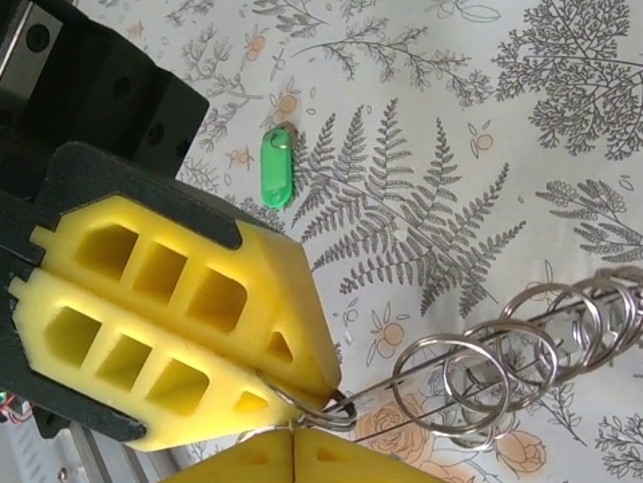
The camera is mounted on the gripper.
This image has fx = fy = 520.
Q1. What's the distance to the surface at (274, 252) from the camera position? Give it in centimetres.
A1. 10.2 centimetres.

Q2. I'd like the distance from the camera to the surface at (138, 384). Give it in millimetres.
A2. 100 millimetres.

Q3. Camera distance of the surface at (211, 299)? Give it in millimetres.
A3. 103 millimetres.

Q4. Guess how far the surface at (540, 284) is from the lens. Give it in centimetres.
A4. 22.3 centimetres.

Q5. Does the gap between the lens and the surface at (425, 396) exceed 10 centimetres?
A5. Yes.

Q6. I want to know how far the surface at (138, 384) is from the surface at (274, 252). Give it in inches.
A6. 1.5 inches.

